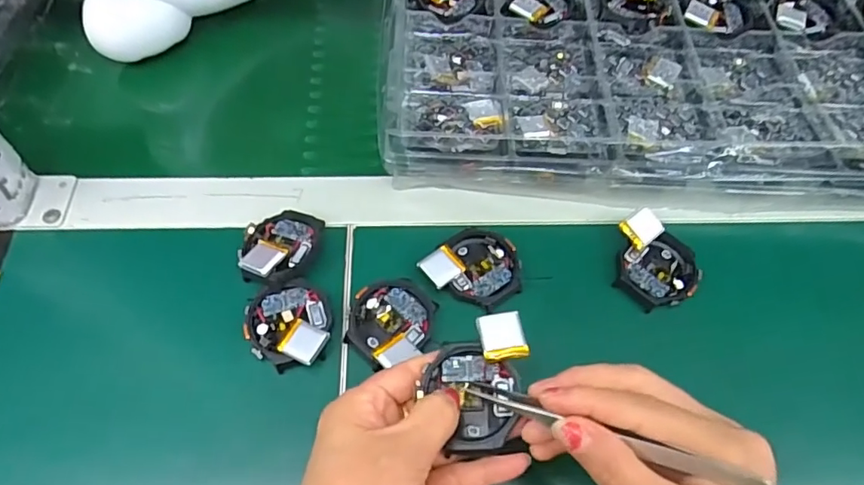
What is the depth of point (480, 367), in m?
0.252
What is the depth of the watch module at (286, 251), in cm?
33.2
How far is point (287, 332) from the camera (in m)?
0.305
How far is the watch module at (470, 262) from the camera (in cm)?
33.5
